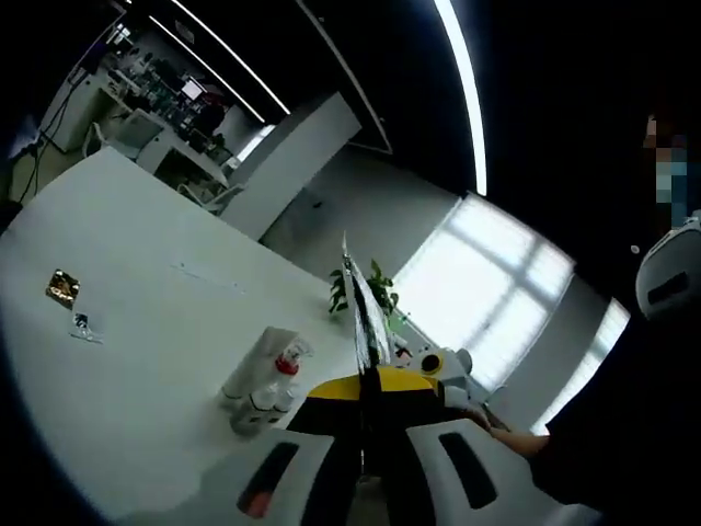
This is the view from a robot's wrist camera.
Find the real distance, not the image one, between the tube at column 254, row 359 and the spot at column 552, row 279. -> 2.89 m
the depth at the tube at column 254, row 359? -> 0.27 m
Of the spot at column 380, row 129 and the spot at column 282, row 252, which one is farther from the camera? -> the spot at column 282, row 252
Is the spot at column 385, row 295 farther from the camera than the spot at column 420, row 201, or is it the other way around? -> the spot at column 420, row 201
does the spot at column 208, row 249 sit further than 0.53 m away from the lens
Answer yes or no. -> yes
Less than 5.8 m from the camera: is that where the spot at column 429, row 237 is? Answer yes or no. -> yes
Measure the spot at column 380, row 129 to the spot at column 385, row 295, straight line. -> 2.77 m
